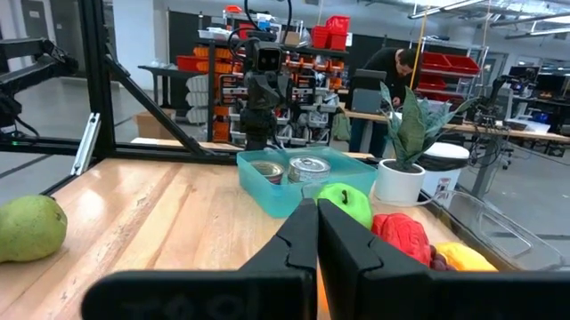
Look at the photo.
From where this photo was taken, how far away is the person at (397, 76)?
approx. 229.2 cm
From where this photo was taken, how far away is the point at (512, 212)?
approx. 254.3 cm
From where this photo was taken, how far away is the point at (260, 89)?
approx. 50.6 cm
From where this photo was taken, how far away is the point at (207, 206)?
approx. 52.5 cm
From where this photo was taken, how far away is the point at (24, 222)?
approx. 32.9 cm
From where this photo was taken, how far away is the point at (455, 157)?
approx. 206.2 cm
